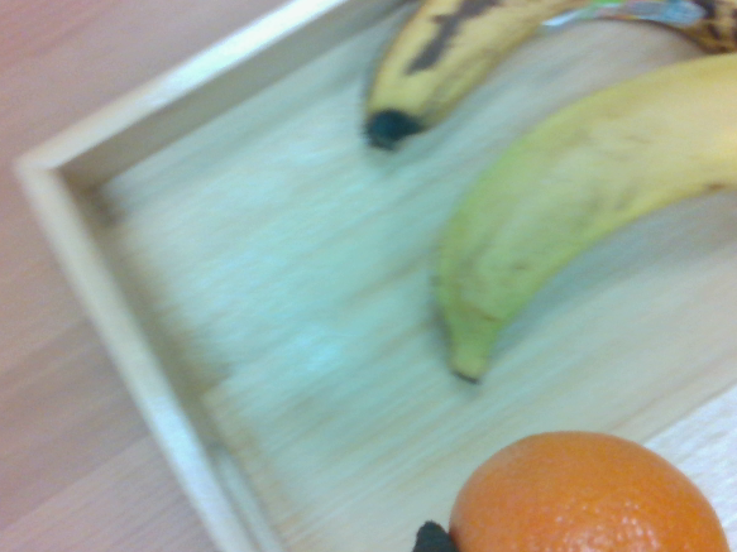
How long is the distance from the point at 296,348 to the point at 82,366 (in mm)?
69

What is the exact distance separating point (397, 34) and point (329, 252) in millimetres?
74

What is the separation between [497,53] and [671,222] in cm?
8.3

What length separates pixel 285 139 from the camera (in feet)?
0.858

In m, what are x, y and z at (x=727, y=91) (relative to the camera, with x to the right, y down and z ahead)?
(0.101, -0.052, 0.217)

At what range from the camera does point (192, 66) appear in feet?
0.772

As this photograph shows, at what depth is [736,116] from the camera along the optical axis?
0.215 metres

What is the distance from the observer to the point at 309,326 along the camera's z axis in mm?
254

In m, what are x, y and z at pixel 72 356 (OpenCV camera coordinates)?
(-0.095, 0.026, 0.250)

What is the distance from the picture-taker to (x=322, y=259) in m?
0.257

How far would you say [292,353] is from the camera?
0.830 ft

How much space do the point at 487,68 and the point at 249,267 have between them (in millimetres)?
102

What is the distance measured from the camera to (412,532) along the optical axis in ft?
0.817

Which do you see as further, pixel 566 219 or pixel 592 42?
pixel 592 42

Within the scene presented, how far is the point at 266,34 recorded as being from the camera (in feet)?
0.784

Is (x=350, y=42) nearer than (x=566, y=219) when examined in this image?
No

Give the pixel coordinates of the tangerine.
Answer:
[583, 505]
